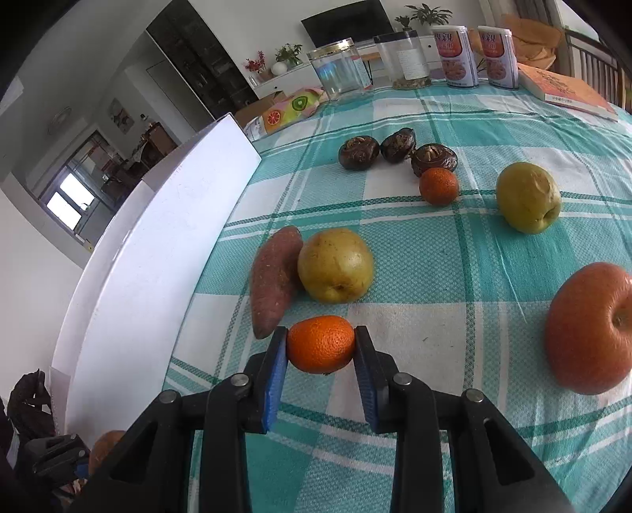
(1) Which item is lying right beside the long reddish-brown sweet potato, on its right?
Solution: A round yellowish-green pear is right beside it.
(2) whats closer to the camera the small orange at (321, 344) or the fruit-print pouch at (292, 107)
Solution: small orange
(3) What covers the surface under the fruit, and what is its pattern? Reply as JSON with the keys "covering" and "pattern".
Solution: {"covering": "tablecloth", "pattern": "plaid"}
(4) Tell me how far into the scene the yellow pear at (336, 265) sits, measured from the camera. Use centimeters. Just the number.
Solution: 13.7
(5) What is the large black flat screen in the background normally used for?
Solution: Watching shows or videos
